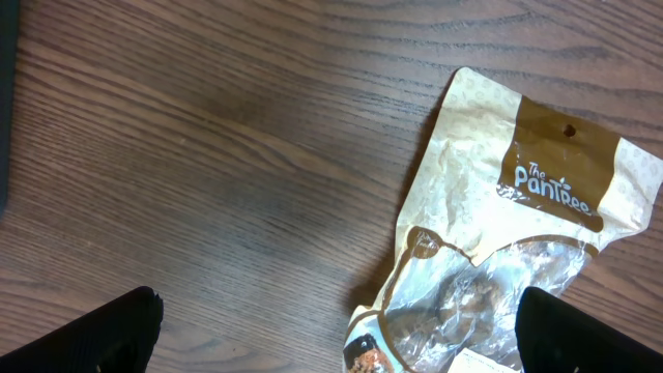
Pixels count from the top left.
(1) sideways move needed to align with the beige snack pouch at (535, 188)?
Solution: 0.118 metres right.
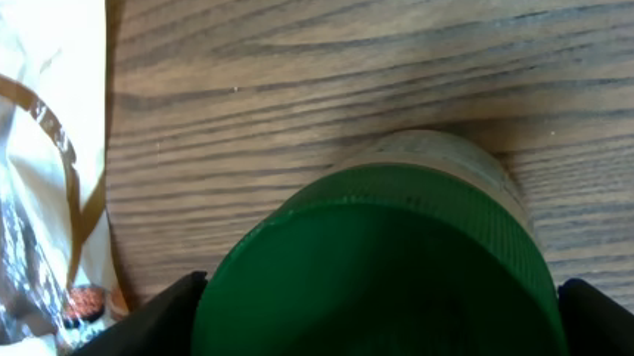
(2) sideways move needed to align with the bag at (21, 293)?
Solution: 0.124 metres left.
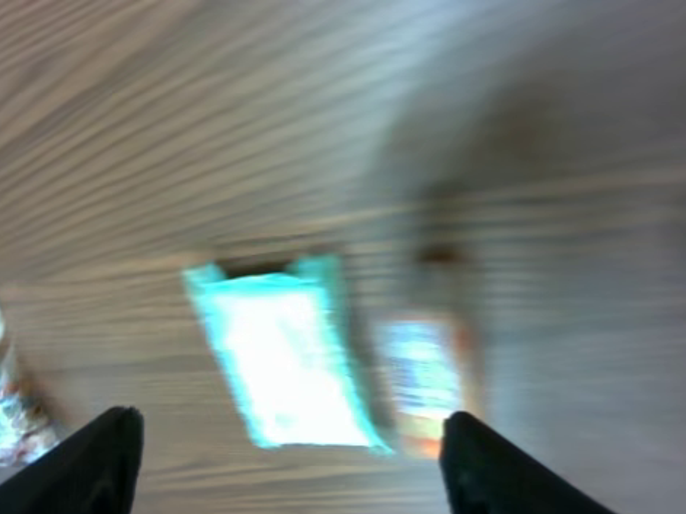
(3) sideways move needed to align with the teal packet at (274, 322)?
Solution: 0.011 metres left.
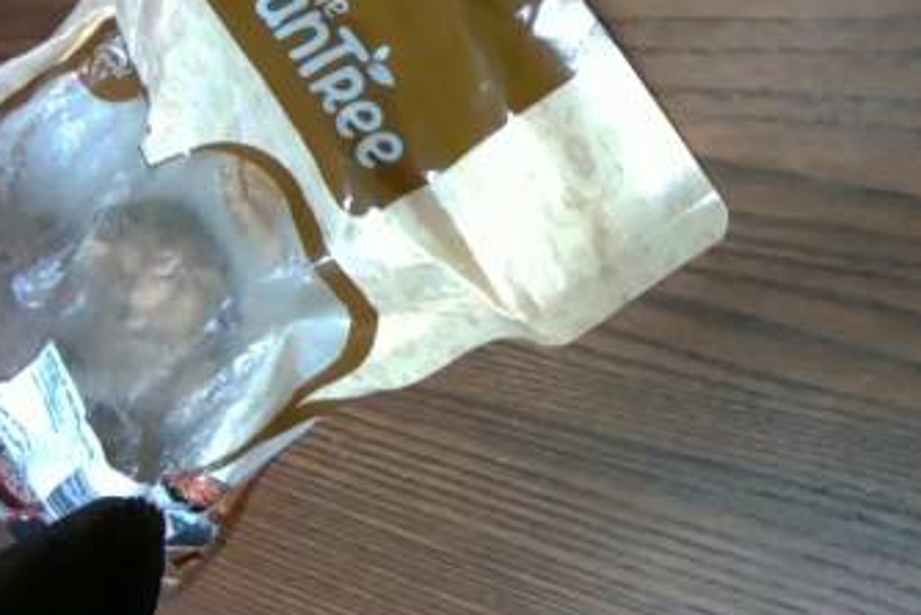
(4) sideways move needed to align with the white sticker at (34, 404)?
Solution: 0.149 metres left.
